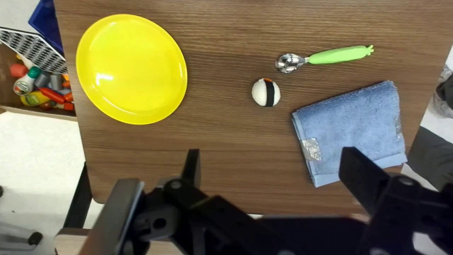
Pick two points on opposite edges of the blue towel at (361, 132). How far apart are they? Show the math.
True size ≈ 17.7 cm
Endpoints: (302, 151), (400, 120)
Size in the image = √((400 - 302)² + (151 - 120)²) = 103 px
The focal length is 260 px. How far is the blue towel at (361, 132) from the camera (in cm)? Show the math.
Distance from the camera = focal length · true size / size in the image = 260 · 17.7 / 103 = 44.7 cm
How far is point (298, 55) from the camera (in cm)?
43.5
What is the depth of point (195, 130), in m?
0.503
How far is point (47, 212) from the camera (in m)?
1.662
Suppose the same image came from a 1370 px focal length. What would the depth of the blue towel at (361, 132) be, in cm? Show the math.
Distance from the camera = focal length · true size / size in the image = 1370 · 17.7 / 103 = 235.4 cm
